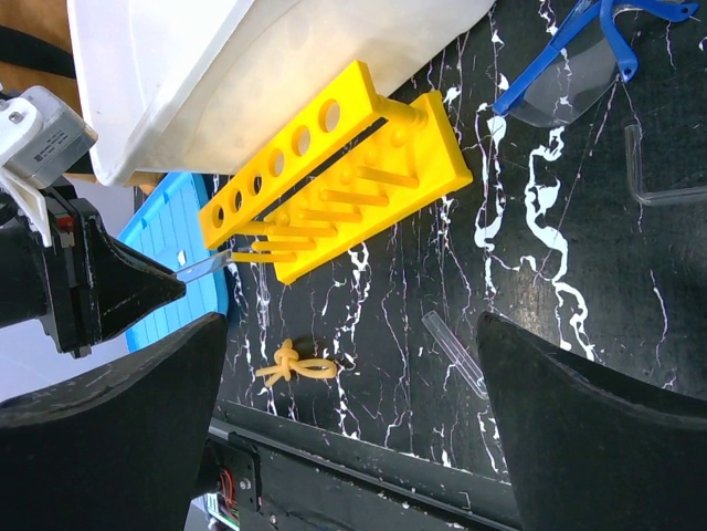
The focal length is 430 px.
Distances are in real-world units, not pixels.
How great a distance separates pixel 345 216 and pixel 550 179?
17.0 cm

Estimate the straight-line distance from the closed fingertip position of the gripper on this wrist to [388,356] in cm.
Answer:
23.8

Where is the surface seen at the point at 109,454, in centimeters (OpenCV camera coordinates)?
(-4.5, 3.4, 7.8)

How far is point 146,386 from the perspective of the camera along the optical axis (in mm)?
92

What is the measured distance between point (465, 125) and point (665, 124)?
0.413 ft

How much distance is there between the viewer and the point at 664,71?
23.6 centimetres

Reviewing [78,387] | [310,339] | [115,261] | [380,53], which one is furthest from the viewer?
[310,339]

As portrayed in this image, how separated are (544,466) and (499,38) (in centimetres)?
29.5

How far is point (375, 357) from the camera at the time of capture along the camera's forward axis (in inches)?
15.30

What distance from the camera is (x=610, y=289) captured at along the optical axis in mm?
258

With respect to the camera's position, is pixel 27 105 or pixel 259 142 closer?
pixel 27 105

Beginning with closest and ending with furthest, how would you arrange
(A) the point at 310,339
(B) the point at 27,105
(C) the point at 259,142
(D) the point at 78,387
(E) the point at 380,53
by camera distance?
(D) the point at 78,387
(B) the point at 27,105
(E) the point at 380,53
(C) the point at 259,142
(A) the point at 310,339

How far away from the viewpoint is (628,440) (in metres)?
0.068

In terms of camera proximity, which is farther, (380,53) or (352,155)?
(352,155)

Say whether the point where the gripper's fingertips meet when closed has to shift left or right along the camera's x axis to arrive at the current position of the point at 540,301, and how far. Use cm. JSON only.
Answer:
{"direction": "right", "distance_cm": 12.3}

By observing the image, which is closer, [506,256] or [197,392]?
[197,392]

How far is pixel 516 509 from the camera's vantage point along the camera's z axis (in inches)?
12.32

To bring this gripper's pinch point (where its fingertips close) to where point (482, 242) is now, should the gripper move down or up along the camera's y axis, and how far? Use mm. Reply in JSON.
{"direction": "up", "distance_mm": 39}

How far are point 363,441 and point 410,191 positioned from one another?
9.20 inches

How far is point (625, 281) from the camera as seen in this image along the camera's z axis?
0.828 feet

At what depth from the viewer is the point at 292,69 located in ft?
0.935

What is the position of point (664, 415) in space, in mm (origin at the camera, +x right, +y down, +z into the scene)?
(46, 22, 64)

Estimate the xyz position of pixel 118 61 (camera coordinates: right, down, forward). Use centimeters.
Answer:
(-22.3, -19.4, 39.8)

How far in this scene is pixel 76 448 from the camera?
69 millimetres

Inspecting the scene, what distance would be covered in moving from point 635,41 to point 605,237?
0.112 m

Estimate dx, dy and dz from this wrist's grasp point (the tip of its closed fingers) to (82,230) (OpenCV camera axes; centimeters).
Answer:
(-15.9, -4.2, 10.0)

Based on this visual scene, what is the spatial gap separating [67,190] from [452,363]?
290 millimetres
